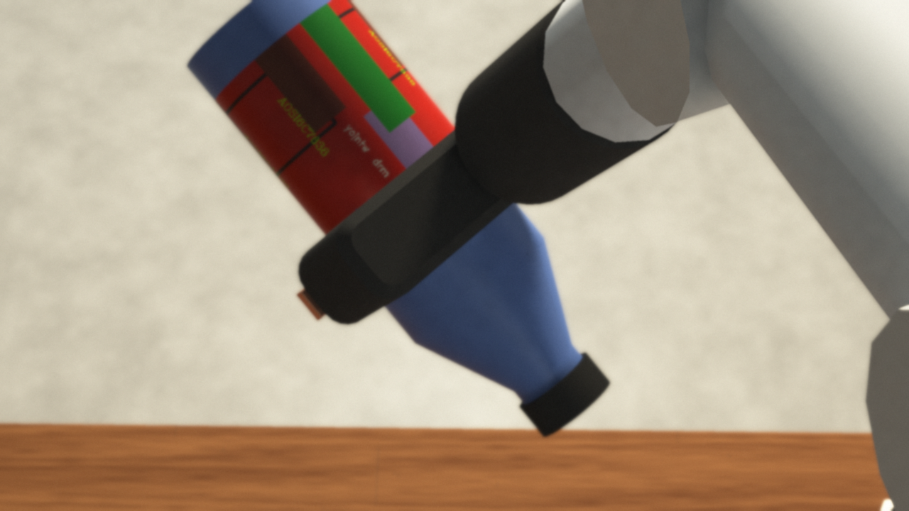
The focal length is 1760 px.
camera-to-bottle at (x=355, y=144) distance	0.57m
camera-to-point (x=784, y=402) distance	1.88m
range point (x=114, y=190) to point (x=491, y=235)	1.54m
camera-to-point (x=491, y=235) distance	0.58m
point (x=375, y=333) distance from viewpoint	1.94m
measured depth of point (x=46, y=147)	2.10m
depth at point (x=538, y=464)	0.84m
